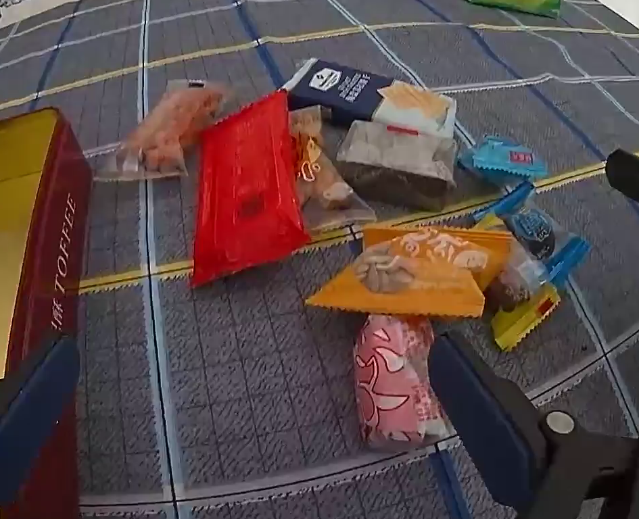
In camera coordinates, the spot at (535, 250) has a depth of 8 inches.
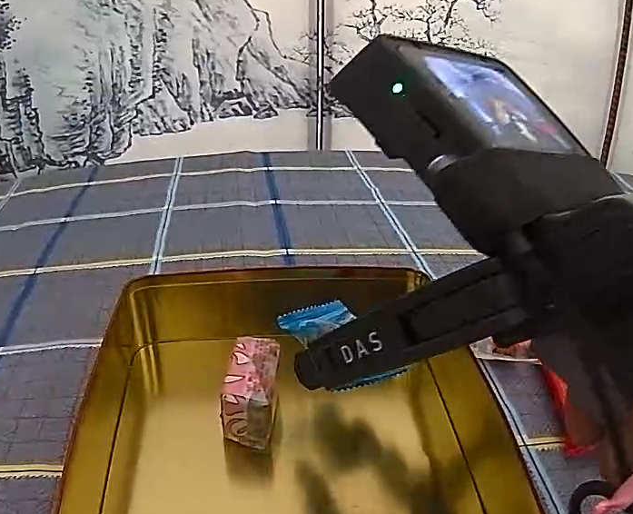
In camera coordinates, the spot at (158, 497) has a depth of 9 inches.
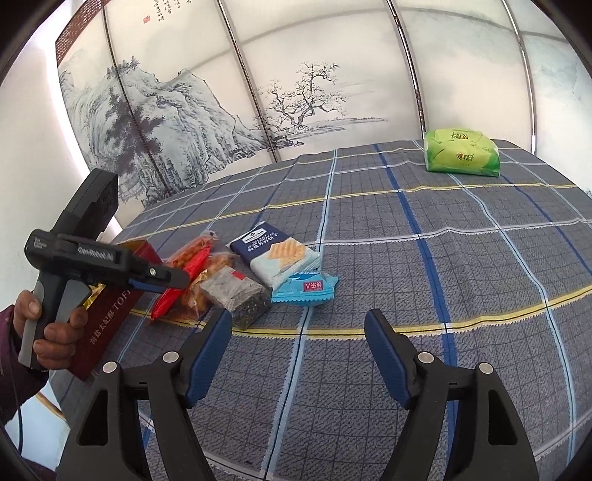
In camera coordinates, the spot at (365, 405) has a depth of 4 inches.
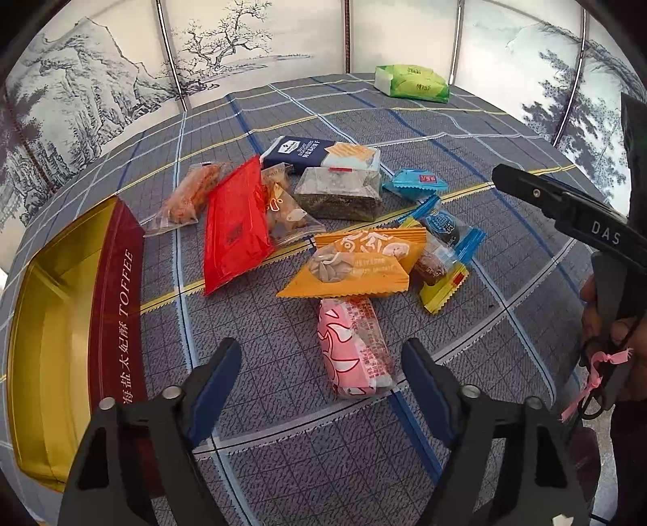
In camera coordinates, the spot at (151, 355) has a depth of 5 inches.
